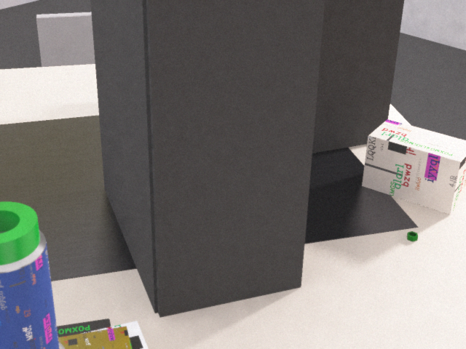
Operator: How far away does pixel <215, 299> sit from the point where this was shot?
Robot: 82.9 cm.
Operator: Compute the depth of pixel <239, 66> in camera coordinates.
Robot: It's roughly 70.0 cm from the lens.
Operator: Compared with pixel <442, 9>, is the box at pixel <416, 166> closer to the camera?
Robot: yes
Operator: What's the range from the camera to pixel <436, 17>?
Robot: It's about 425.5 cm away.
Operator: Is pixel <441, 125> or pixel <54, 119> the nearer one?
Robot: Should be pixel <54, 119>.
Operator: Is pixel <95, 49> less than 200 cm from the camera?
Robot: yes
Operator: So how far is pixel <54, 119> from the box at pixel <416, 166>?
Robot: Approximately 59.5 cm.
